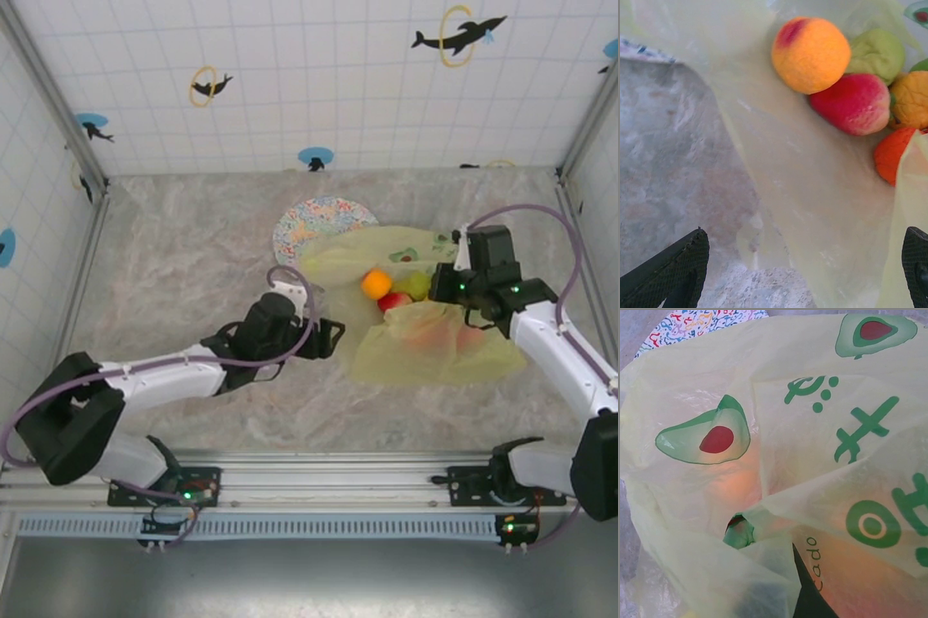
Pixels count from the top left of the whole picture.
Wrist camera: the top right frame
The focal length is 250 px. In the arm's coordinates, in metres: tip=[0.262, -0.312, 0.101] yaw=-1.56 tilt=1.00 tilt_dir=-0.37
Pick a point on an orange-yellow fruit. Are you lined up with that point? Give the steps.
Orange-yellow fruit: at (810, 54)
Spot straight below the gripper: (736, 253)
Error right in the picture ≈ 0.028 m
Error up in the picture ≈ 0.143 m
Picture right, in the arm's axes = (cos(yaw), sin(yaw)) = (cos(-1.56), sin(-1.56)) = (0.011, -1.000)
Picture up, in the arm's axes = (-sin(yaw), cos(yaw)) = (1.000, 0.011)
Move = error right × picture right + error up × picture up = 0.028 × (0.011, -1.000) + 0.143 × (1.000, 0.011) = (0.143, -0.026) m
New position = tip + move = (0.262, -0.312) + (0.143, -0.026) = (0.405, -0.338) m
Distance to move = √(0.143² + (-0.026)²) = 0.145 m
Lined up (within 0.02 m)? 0.145 ≥ 0.02, so no
